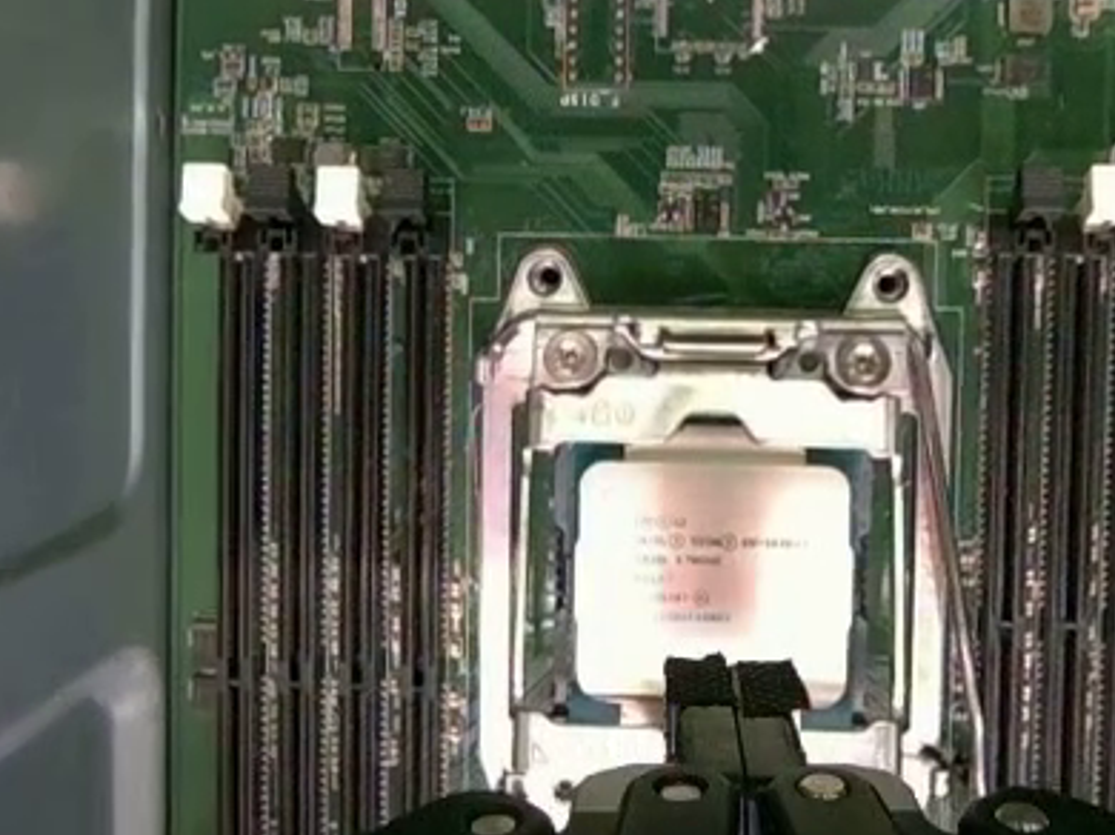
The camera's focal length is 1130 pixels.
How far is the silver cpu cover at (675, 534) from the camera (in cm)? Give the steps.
Real size ~ 7.6 cm
Endpoints: (481, 534), (953, 534)
Apparent size = 953 - 481 = 472 px
Depth = focal length * real size / apparent size = 1130 * 7.6 / 472 = 18.2 cm
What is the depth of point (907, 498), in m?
0.181
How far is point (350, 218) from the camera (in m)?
0.168
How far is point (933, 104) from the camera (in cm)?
18.3
